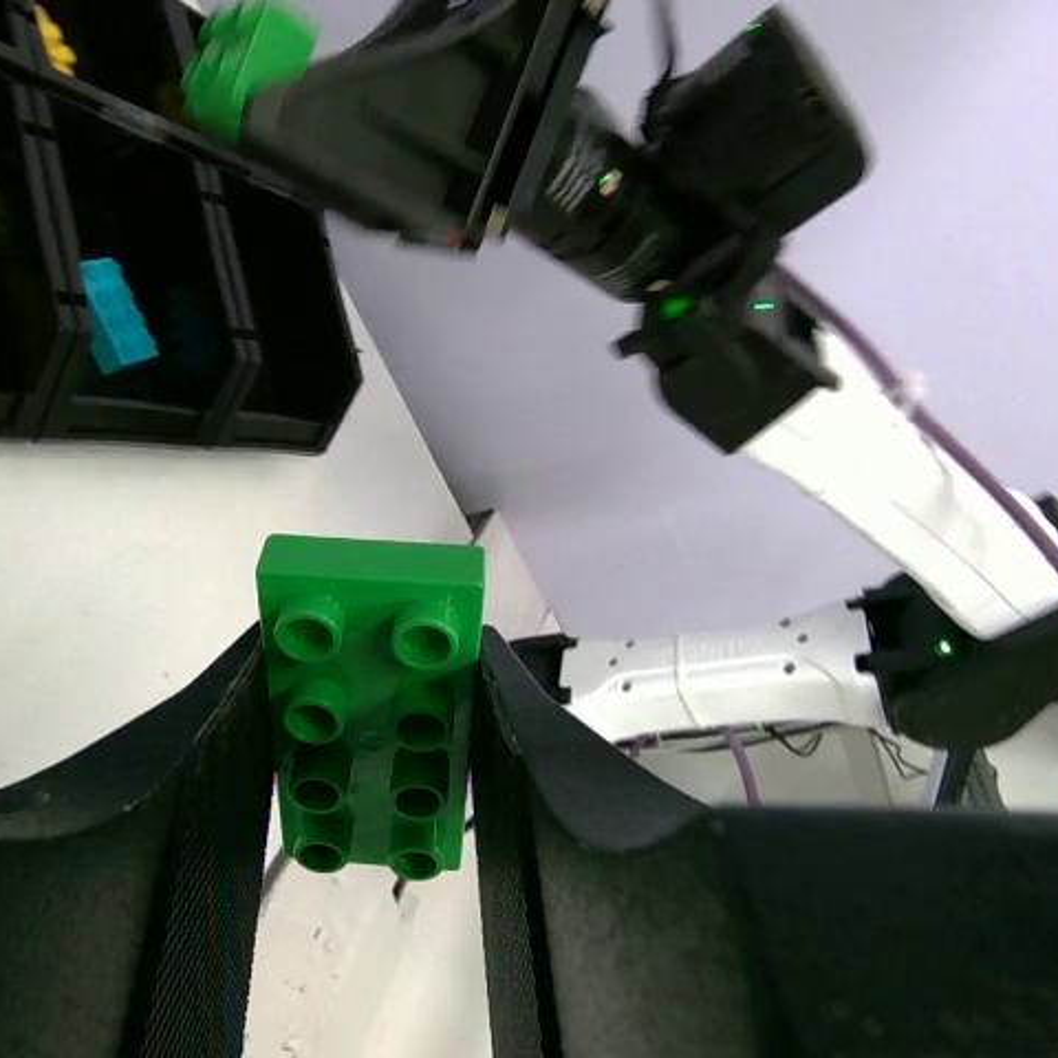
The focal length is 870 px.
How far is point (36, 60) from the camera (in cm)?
42.8
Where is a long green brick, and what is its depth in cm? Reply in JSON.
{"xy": [371, 715], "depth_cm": 12.6}
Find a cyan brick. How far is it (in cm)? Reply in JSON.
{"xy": [120, 316], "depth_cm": 51.2}
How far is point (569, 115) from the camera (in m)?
0.30
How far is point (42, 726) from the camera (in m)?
0.43
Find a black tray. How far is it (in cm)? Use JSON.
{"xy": [34, 408], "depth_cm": 42.5}
